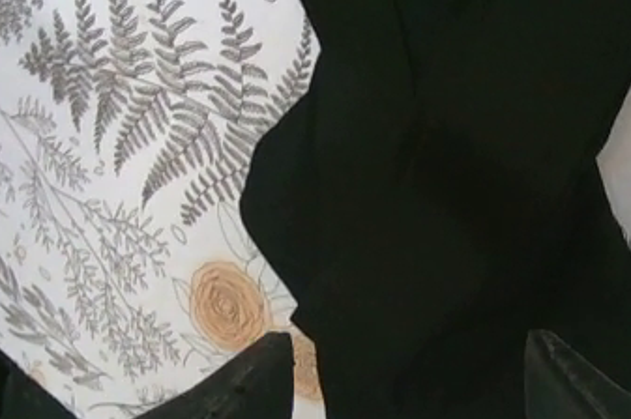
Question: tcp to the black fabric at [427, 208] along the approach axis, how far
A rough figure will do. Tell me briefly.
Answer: The axial distance from the jaws to the black fabric at [427, 208] is 6 centimetres.

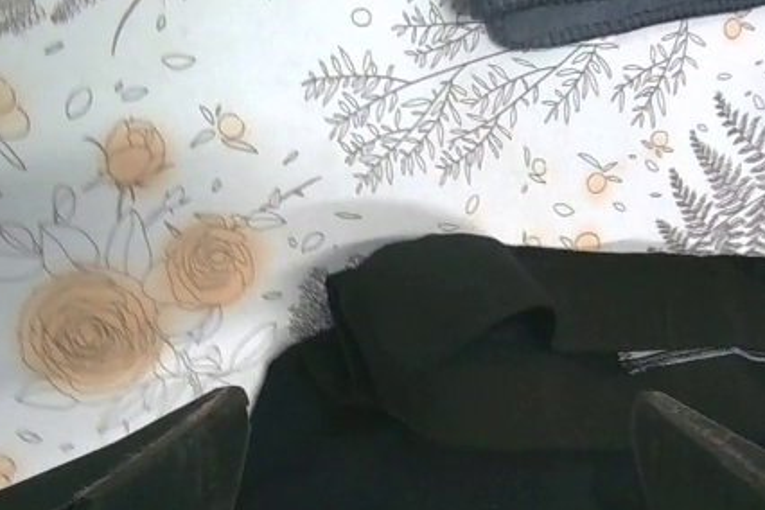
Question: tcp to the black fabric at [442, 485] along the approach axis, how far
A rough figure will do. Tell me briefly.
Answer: The axial distance from the jaws to the black fabric at [442, 485] is 4 centimetres.

